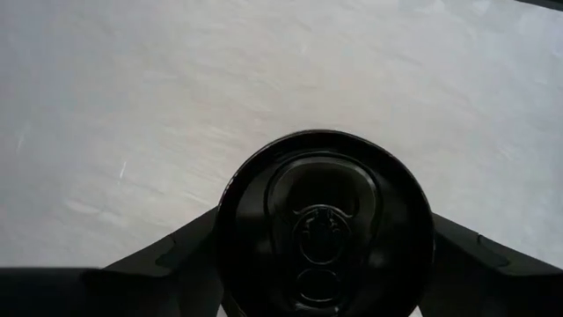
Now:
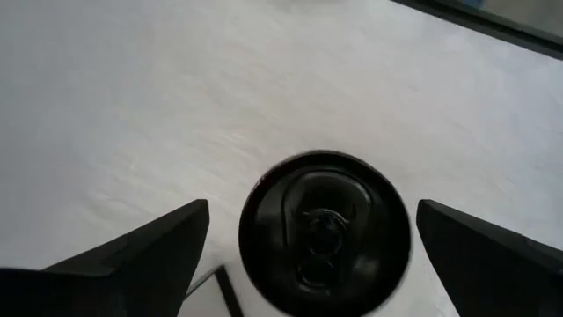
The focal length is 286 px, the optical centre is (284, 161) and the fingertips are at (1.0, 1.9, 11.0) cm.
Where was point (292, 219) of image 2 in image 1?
[279, 220]
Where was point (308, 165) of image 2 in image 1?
[293, 151]
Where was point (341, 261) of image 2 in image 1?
[348, 270]
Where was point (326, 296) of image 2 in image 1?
[333, 313]
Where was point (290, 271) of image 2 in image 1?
[284, 286]
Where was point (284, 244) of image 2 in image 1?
[273, 252]
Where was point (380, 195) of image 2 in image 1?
[387, 179]
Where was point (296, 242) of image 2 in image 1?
[288, 249]
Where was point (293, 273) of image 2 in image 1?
[287, 288]
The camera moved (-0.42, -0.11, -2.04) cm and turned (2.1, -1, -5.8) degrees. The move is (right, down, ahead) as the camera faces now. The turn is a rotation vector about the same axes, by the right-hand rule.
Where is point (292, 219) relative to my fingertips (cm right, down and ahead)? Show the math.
Same point in image 1: (279, 220)
Lens distortion: small
Without the rotation = (279, 220) rotated by (-2.1, 1, 5.8) degrees = (277, 230)
Parallax in x = 277 - 292 = -15 px
Pixels from centre = 277 - 284 = -7 px
Depth = (focal length * move right - pixels from centre * move ahead) / parallax = (286 * (-0.42) - (-7) * (-2.04)) / (-15) = (-120.12 - 14.28) / (-15) = -134.4 / (-15) = 9.0 cm
Right of the camera = (x - centre x) * depth / focal length = (292 - 284) * 9.0 / 286 = 0.3 cm
Down from the camera = (y - centre y) * depth / focal length = (219 - 161) * 9.0 / 286 = 1.8 cm
From the fingertips = (right, down, depth) - fingertips = (0.3, 1.8, 9.0) - (1.0, 1.9, 11.0) = (-0.7, -0.1, -2.0) cm
Between the fingers? yes
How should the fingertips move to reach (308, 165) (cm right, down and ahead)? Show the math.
Same point in image 1: (293, 151)
Lens distortion: small
Without the rotation = (293, 151) rotated by (-2.1, 1, 5.8) degrees = (298, 163)
Parallax in x = 298 - 308 = -10 px
Pixels from centre = 298 - 284 = 14 px
Depth = (focal length * move right - pixels from centre * move ahead) / parallax = (286 * (-0.42) - 14 * (-2.04)) / (-10) = (-120.12 - (-28.56)) / (-10) = -91.56 / (-10) = 9.2 cm
Right of the camera = (x - centre x) * depth / focal length = (308 - 284) * 9.2 / 286 = 0.8 cm
Down from the camera = (y - centre y) * depth / focal length = (165 - 161) * 9.2 / 286 = 0.1 cm
From the fingertips = (right, down, depth) - fingertips = (0.8, 0.1, 9.2) - (1.0, 1.9, 11.0) = (-0.2, -1.8, -1.8) cm
Between the fingers? no
